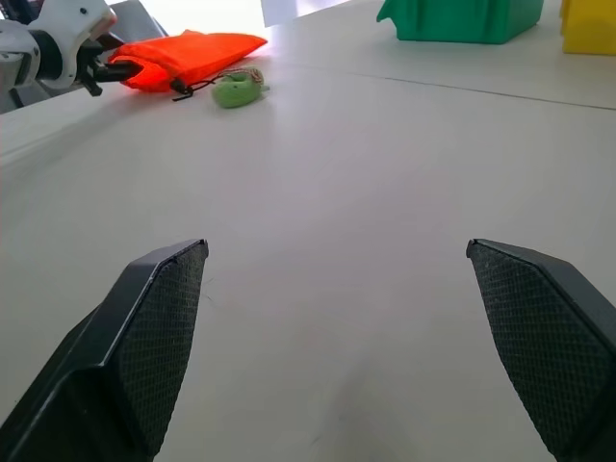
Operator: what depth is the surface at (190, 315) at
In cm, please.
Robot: 8.7 cm
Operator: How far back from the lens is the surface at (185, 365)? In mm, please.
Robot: 83 mm
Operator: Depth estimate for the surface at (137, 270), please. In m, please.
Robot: 0.073 m
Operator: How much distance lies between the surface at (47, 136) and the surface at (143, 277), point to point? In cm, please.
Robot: 48.3 cm
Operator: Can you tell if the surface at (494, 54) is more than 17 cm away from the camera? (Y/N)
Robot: Y
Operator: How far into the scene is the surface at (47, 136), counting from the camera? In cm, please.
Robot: 45.0 cm
